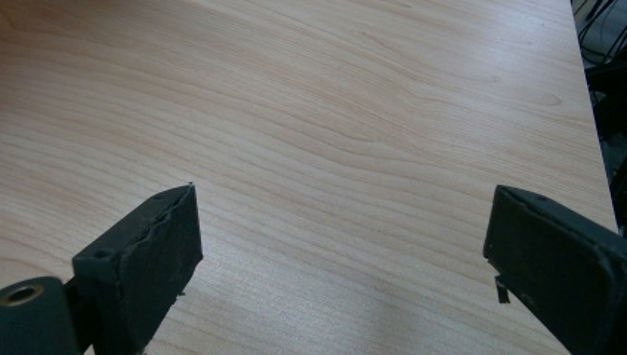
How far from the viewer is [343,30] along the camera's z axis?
234 mm

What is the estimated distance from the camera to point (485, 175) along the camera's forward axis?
0.177m

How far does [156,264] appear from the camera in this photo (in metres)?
0.071

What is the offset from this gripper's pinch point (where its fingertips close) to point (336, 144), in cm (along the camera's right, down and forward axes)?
(0.4, -2.5, 6.3)

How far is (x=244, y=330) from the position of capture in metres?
0.121

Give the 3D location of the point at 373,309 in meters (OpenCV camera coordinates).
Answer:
(0.025, 0.054, 0.131)

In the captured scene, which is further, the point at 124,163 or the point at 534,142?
the point at 534,142

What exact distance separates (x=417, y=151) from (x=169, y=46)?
16.6 centimetres

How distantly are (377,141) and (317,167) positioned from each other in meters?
0.040

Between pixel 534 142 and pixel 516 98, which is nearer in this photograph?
pixel 534 142

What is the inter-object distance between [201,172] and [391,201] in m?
0.094

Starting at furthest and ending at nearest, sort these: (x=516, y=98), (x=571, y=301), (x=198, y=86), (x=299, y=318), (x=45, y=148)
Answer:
(x=516, y=98), (x=198, y=86), (x=45, y=148), (x=299, y=318), (x=571, y=301)

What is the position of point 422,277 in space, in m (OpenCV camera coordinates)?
(0.048, 0.044, 0.141)

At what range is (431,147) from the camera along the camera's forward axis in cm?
18.3

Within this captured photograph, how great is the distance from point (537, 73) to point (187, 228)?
264 millimetres

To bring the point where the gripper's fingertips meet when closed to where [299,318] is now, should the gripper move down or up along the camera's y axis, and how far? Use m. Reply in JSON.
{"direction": "down", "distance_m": 0.049}

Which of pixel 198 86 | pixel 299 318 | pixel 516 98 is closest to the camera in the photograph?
pixel 299 318

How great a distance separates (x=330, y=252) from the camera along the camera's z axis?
0.142 metres

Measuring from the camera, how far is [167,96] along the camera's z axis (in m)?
0.180

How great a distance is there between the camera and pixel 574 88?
22.9 cm

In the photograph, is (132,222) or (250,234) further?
(250,234)

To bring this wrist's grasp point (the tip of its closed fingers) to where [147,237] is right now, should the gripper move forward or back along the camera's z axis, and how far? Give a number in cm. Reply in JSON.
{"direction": "back", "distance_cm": 4.4}

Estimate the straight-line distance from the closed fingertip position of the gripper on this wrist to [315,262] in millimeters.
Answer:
41

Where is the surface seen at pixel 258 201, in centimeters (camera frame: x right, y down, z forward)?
(-2.6, 1.2, 15.2)

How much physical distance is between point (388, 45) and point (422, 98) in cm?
5.4

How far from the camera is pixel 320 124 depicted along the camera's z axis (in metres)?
0.182
